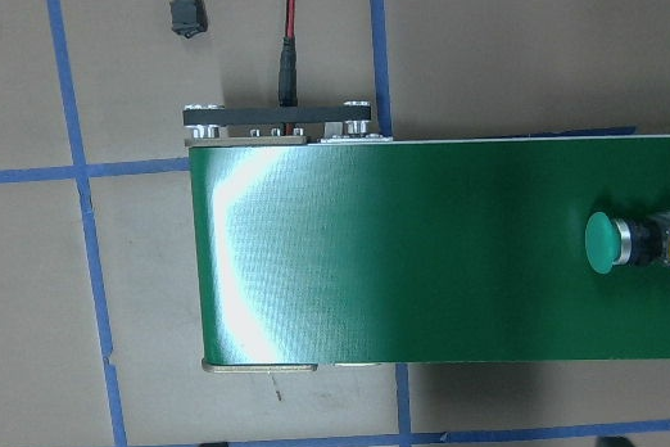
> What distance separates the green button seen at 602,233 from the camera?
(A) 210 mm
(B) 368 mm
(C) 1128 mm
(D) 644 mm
B
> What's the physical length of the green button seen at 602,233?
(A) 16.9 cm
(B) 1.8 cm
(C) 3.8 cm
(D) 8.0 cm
C
